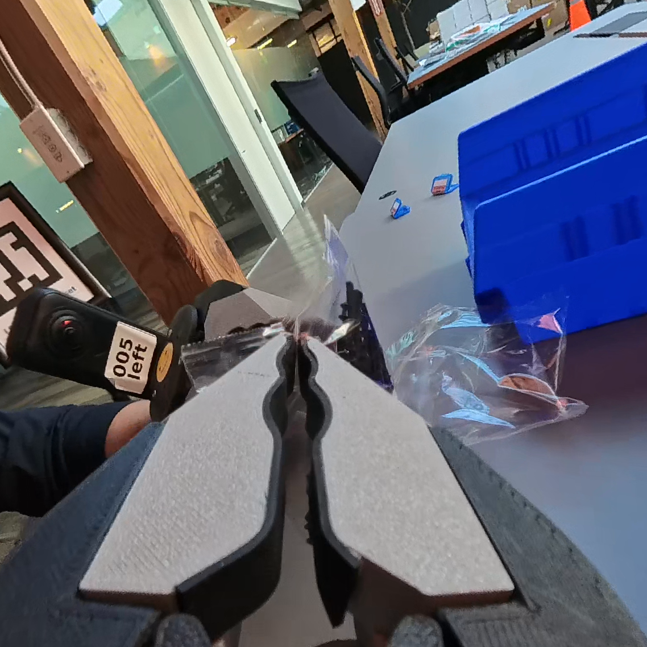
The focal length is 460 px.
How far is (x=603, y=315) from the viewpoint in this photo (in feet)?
0.93

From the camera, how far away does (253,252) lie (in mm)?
4821

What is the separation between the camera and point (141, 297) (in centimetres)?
469.2

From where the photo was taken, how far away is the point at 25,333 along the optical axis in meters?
0.23

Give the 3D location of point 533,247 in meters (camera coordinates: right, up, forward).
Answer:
(0.113, 0.037, 0.264)

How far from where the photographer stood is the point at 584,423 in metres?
0.23

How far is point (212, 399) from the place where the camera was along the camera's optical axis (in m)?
0.10

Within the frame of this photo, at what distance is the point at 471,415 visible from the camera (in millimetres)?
262

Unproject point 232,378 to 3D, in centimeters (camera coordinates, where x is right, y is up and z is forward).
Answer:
(-2.2, -1.5, 10.9)

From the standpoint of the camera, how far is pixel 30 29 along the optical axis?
85.1 cm

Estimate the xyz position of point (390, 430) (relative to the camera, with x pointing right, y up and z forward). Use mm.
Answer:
(14, -23, 94)

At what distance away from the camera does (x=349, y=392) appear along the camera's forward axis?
10.5 centimetres
